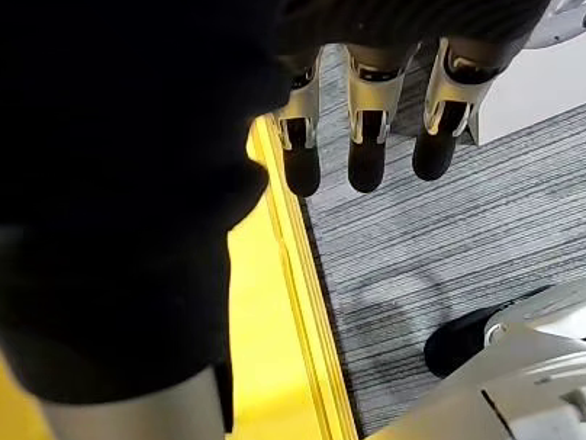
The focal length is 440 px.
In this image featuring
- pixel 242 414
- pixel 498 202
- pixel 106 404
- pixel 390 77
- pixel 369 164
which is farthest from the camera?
pixel 498 202

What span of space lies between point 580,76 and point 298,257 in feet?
1.15

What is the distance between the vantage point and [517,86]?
0.43 m

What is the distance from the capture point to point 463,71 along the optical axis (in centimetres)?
12.1

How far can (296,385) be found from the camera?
38.2 centimetres

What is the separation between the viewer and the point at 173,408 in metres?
0.06

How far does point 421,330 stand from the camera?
534 mm

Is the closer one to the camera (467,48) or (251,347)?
(467,48)

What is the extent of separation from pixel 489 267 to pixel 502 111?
18.5 centimetres

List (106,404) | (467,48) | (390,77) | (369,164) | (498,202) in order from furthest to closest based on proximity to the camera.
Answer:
(498,202)
(369,164)
(390,77)
(467,48)
(106,404)

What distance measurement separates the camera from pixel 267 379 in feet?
1.28

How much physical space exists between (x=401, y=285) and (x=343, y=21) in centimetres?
51.8

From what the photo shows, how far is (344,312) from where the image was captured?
0.58m

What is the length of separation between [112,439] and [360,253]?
538 millimetres

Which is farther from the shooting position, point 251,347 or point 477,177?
point 477,177

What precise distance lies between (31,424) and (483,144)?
589 millimetres

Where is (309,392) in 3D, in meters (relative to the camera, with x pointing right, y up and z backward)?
(0.014, -0.156, -0.380)

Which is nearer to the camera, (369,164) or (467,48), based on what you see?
(467,48)

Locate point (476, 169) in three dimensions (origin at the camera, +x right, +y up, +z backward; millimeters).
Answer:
(235, 65, -543)

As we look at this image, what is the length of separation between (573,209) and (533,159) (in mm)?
78

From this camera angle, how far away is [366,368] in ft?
1.82

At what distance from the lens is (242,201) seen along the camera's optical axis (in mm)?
62

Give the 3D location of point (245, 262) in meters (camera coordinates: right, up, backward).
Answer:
(-0.045, -0.041, -0.422)
